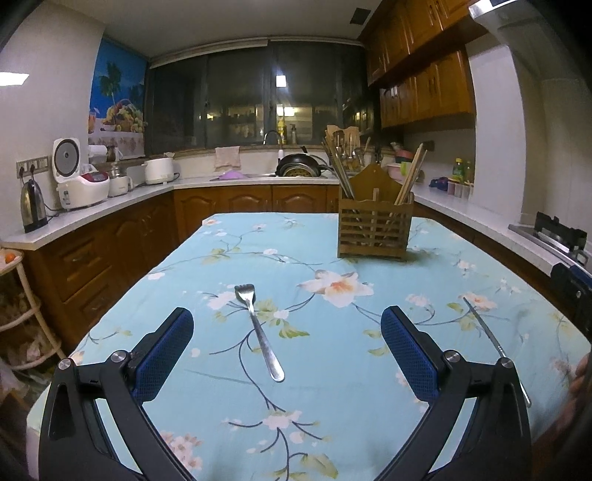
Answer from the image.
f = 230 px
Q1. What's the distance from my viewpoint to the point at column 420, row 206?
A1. About 88.9 centimeters.

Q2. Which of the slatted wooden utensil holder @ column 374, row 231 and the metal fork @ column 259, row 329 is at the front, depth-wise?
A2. Pretty sure it's the metal fork.

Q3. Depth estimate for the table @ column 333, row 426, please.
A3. The table @ column 333, row 426 sits about 13.5 centimeters away.

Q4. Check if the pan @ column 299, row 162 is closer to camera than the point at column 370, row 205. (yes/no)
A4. no

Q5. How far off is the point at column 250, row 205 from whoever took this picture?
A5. Around 147.3 centimeters.

